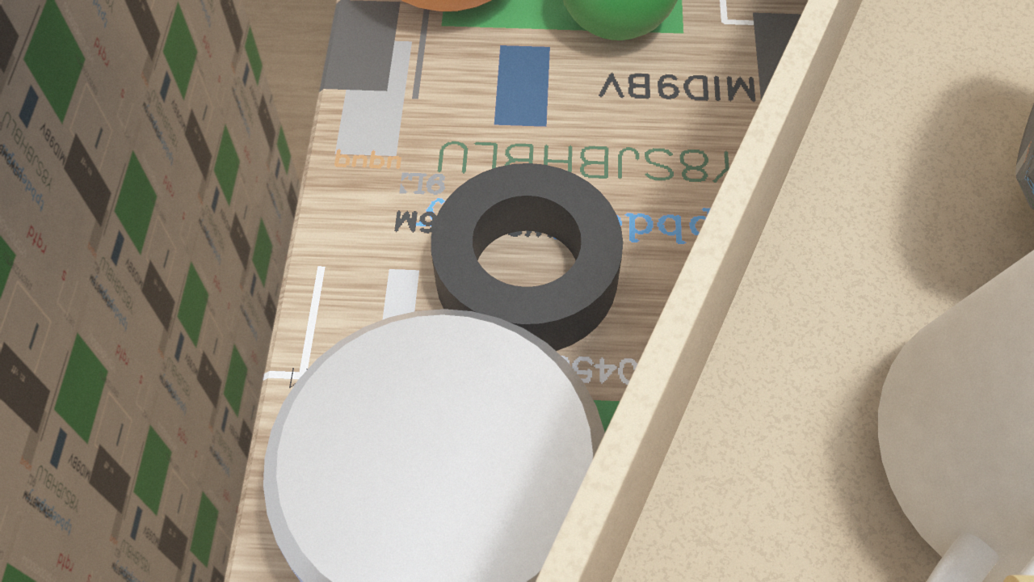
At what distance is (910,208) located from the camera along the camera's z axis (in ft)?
1.066

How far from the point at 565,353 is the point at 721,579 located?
7.8 cm

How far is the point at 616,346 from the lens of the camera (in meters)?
0.304

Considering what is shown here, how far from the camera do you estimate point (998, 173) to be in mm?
332

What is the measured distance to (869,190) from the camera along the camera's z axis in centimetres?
32.8

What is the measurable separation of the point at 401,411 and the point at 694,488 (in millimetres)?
83

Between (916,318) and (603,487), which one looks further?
(916,318)

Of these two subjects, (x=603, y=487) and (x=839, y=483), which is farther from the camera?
(x=839, y=483)

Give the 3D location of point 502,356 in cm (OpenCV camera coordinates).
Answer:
(-0.4, 1.7, 26.3)

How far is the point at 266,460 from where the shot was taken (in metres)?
0.252

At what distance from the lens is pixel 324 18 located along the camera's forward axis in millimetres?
1572

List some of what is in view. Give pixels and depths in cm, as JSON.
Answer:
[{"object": "can", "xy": [429, 453], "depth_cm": 25.0}]

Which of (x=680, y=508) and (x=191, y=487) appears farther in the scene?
(x=191, y=487)

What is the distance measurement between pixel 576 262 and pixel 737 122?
9.1 centimetres

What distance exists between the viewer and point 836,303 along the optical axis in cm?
30.7

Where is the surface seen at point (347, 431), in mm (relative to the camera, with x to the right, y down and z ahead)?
(-42, 35, 253)

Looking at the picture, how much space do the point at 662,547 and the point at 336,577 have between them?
8.7cm

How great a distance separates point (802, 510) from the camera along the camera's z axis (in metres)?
0.275
